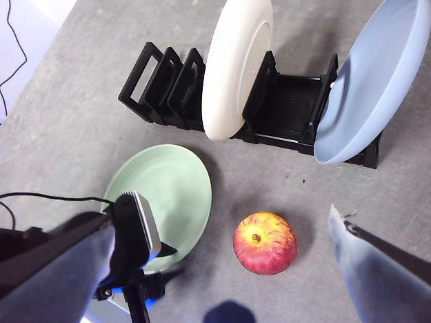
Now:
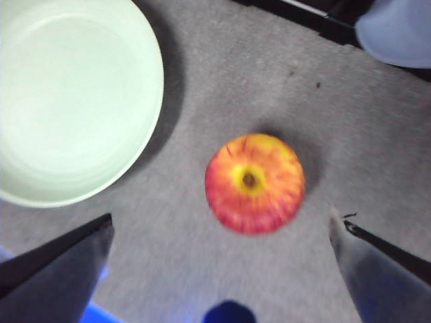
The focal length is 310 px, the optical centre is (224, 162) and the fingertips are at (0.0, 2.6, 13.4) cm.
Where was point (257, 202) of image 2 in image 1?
[260, 249]
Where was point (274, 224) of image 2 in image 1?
[271, 261]
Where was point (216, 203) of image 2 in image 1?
[238, 254]
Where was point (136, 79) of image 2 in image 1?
[197, 192]
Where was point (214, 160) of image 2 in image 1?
[236, 229]
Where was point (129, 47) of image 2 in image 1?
[193, 176]
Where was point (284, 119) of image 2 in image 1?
[285, 204]
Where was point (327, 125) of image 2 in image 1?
[313, 204]
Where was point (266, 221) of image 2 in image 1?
[266, 260]
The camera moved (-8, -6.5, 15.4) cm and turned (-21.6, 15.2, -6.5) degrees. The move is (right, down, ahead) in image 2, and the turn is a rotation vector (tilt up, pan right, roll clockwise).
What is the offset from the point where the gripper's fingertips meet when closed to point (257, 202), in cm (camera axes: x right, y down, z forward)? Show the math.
Match in image 1: (260, 249)
Lens distortion: small
With the camera's turn undone = (260, 249) rotated by (21.6, -15.2, 6.5) degrees = (173, 128)
Disparity in x = 173 − 257 = -84 px
Pixels from centre = 173 − 224 = -51 px
Depth = (focal length × move right − pixels from centre × move ahead) ÷ disparity = (310 × (-8) − (-51) × 15.4) ÷ (-84) = (-2480 − (-785.4)) ÷ (-84) = -1694.6 ÷ (-84) = 20.2 cm
Right of the camera = (x − centre x) × depth ÷ focal length = (257 − 224) × 20.2 ÷ 310 = 2.2 cm
Down from the camera = (y − centre y) × depth ÷ focal length = (202 − 162) × 20.2 ÷ 310 = 2.6 cm
Offset = (right, down, depth) − fingertips = (2.2, 2.6, 20.2) − (0.0, 2.6, 13.4) = (2.2, 0.0, 6.8) cm
Would closing now pinch that exact spot? no
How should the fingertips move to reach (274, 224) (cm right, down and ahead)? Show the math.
Match in image 1: (271, 261)
Lens distortion: small
With the camera's turn undone = (271, 261) rotated by (21.6, -15.2, 6.5) degrees = (183, 140)
Disparity in x = 183 − 274 = -91 px
Pixels from centre = 183 − 224 = -41 px
Depth = (focal length × move right − pixels from centre × move ahead) ÷ disparity = (310 × (-8) − (-41) × 15.4) ÷ (-91) = (-2480 − (-631.4)) ÷ (-91) = -1848.6 ÷ (-91) = 20.3 cm
Right of the camera = (x − centre x) × depth ÷ focal length = (274 − 224) × 20.3 ÷ 310 = 3.3 cm
Down from the camera = (y − centre y) × depth ÷ focal length = (224 − 162) × 20.3 ÷ 310 = 4.1 cm
Offset = (right, down, depth) − fingertips = (3.3, 4.1, 20.3) − (0.0, 2.6, 13.4) = (3.3, 1.5, 6.9) cm
Would closing now pinch that exact spot? no
